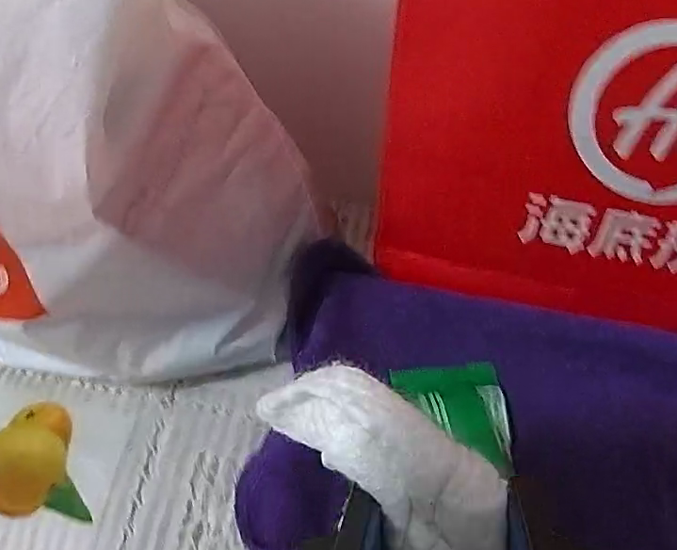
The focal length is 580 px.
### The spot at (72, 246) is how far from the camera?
18.1 cm

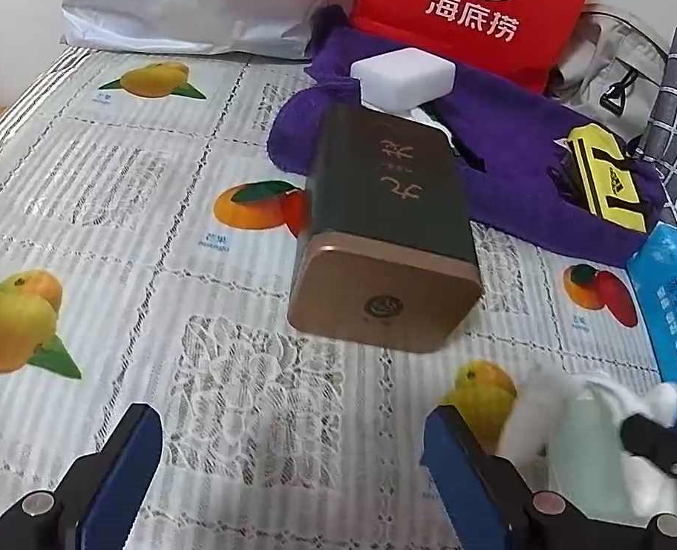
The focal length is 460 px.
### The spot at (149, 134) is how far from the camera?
29.0 cm

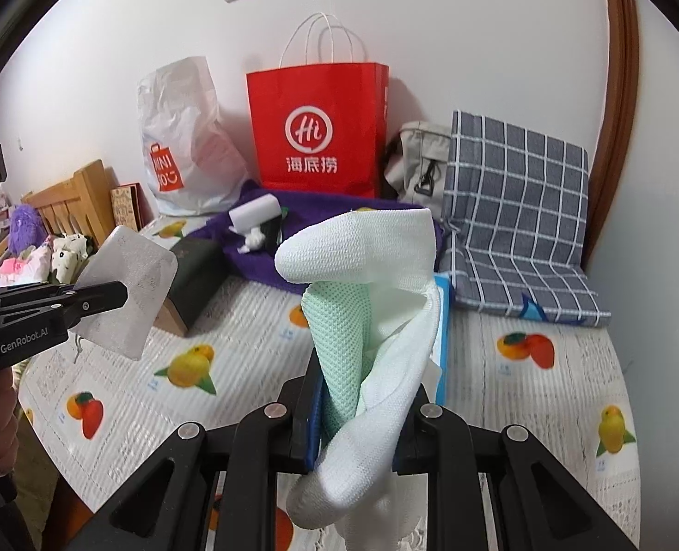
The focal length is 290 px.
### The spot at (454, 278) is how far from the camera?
33.1 cm

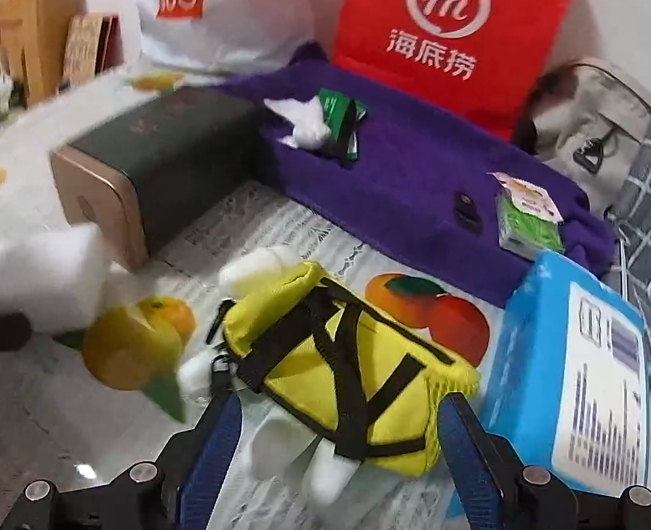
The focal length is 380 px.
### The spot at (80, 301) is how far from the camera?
15.2 cm

